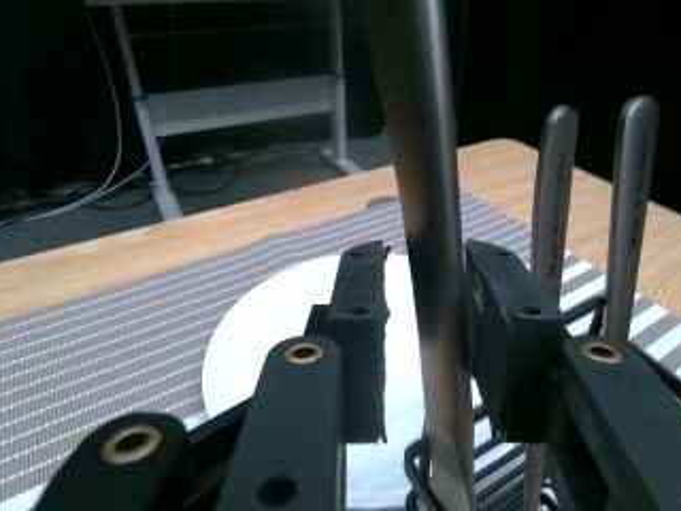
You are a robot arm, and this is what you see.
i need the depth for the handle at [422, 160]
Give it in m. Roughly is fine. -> approximately 0.07 m
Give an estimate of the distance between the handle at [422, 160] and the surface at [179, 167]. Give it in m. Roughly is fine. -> approximately 2.08 m
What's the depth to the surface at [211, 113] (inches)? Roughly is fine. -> approximately 67 in
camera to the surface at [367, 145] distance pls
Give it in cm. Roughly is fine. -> approximately 222 cm
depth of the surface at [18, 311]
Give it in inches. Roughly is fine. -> approximately 14 in
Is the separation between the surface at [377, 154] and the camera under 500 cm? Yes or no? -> yes
